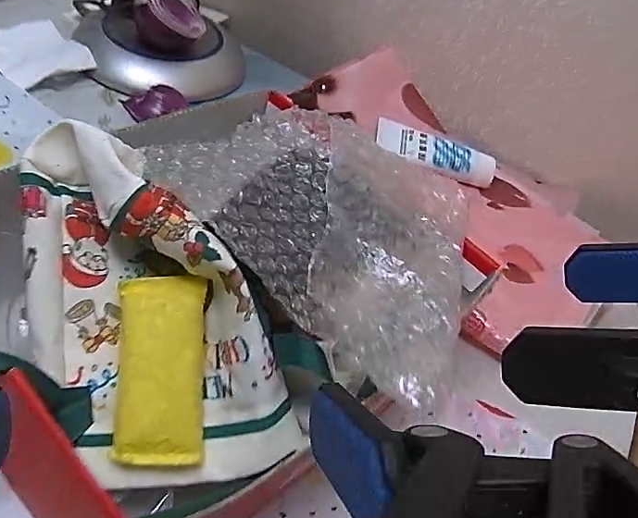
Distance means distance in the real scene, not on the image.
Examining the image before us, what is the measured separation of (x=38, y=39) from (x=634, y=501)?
0.704 metres

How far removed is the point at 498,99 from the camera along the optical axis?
2.396ft

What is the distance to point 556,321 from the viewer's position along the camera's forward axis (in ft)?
1.783

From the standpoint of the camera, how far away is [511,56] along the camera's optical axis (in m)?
0.697

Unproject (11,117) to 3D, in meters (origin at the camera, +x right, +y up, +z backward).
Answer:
(-0.264, 0.124, -0.552)

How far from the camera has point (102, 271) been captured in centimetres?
33.8

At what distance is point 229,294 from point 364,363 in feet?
0.237

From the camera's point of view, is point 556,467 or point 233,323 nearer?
point 556,467

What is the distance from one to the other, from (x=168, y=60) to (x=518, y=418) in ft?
1.478

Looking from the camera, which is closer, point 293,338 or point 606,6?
point 293,338

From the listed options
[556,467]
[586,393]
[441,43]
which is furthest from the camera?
[441,43]

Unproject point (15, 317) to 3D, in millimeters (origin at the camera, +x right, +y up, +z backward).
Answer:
(-190, -39, -408)

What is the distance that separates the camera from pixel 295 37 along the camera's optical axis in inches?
31.57

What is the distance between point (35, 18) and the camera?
682 millimetres

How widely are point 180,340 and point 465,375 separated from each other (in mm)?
258

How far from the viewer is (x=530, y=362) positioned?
0.176 meters

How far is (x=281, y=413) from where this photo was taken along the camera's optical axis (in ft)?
1.094

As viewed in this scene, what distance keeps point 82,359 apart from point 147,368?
0.035 m

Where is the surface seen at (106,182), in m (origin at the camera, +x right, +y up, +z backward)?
(-0.103, 0.037, -0.326)

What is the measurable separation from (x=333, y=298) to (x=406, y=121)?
1.345 feet

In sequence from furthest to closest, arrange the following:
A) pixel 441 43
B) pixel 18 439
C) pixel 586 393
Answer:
pixel 441 43 > pixel 18 439 > pixel 586 393

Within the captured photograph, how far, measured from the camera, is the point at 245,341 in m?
0.326

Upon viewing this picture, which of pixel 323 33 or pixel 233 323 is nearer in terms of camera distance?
pixel 233 323
